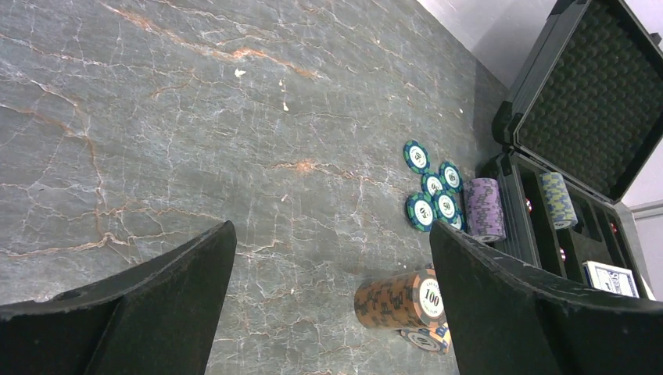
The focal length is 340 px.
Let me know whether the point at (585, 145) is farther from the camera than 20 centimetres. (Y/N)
Y
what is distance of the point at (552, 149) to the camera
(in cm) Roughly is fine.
48
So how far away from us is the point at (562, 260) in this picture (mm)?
390
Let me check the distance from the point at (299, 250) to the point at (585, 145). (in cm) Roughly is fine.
49
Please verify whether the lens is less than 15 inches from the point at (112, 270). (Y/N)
Y
